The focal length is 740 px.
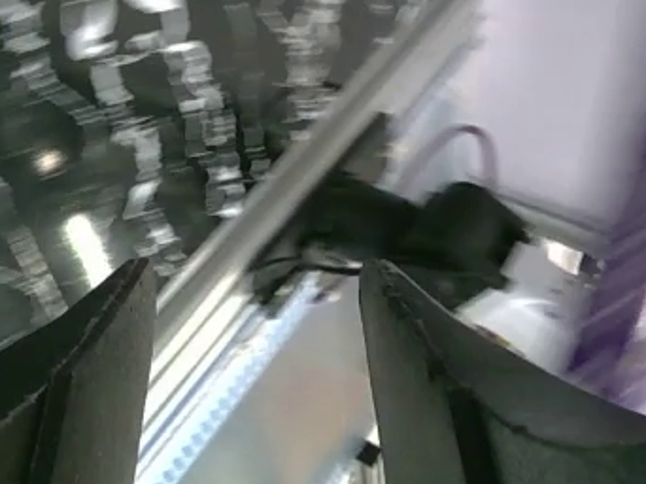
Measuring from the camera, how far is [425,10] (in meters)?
0.648

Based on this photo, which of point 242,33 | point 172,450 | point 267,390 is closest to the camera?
point 242,33

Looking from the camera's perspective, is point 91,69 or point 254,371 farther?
point 254,371

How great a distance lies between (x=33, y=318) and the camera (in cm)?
36.3

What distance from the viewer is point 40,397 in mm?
77

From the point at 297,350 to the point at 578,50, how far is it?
41.3 centimetres

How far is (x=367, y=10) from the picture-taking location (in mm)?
552

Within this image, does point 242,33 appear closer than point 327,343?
Yes

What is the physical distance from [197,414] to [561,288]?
276 mm

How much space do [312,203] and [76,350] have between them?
0.491m

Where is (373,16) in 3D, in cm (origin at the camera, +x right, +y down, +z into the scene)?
(3.9, -17.5, 56.2)

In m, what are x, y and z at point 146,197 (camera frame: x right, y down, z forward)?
(-0.099, -0.025, 0.405)

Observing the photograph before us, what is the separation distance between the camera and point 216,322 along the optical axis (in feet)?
1.720

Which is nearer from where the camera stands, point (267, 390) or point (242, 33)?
point (242, 33)

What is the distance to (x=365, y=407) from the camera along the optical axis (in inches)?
36.10

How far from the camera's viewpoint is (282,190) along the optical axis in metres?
0.545

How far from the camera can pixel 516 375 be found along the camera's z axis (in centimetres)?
9.0

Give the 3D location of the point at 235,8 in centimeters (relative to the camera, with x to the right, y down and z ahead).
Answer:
(-5.0, -13.3, 40.9)

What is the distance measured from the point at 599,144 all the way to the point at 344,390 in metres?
0.389

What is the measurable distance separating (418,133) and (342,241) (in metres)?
0.204

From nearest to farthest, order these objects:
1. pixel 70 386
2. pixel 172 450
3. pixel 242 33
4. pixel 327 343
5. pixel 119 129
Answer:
pixel 70 386, pixel 119 129, pixel 242 33, pixel 172 450, pixel 327 343

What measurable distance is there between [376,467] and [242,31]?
69.5 centimetres

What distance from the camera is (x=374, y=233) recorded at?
0.567 m
